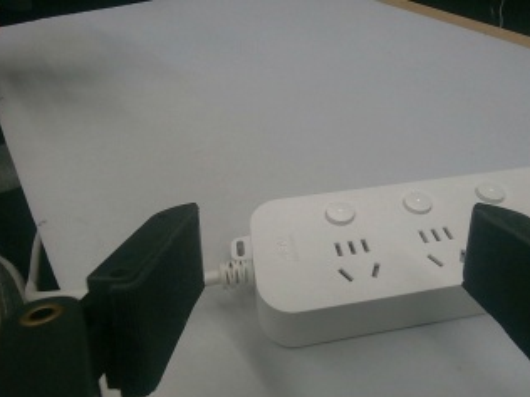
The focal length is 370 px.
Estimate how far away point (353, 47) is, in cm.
42.7
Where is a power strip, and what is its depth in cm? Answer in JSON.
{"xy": [441, 243], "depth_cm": 17.2}
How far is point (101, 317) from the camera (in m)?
0.064
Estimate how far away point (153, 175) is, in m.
0.256
